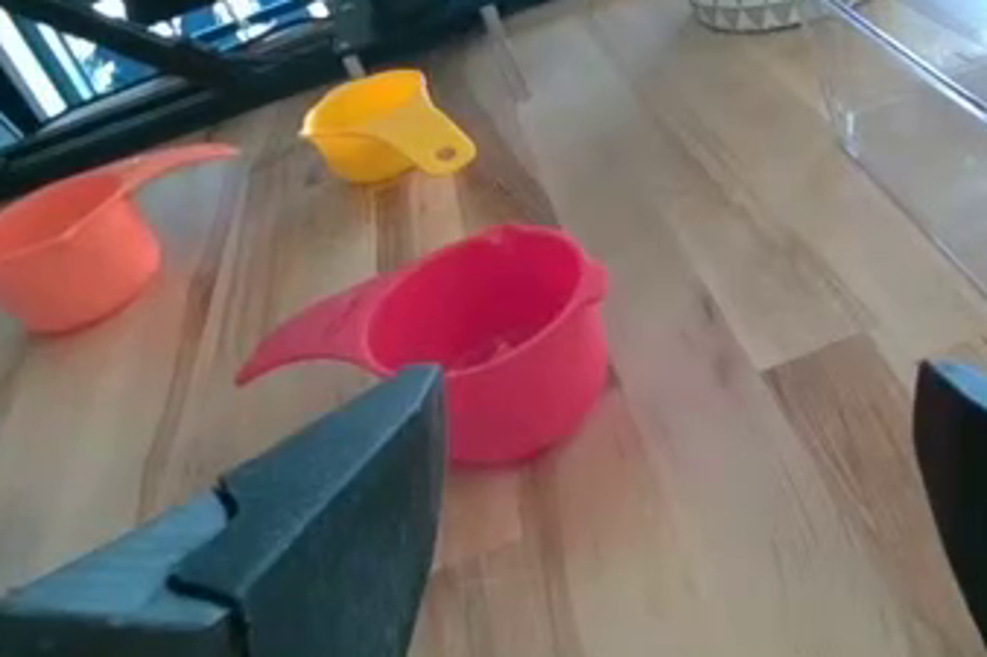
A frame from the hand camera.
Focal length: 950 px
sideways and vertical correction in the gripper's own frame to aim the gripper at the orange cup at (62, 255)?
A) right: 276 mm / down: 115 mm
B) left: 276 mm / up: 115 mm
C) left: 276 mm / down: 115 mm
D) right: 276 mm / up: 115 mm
C) left: 276 mm / down: 115 mm
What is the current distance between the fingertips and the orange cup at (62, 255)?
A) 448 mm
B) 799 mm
A) 448 mm
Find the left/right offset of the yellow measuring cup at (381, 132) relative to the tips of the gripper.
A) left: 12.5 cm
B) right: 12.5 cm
A) left: 12.5 cm
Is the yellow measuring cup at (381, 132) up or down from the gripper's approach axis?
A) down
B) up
A) down
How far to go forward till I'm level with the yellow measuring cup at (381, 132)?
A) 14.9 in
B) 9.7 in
A) 14.9 in
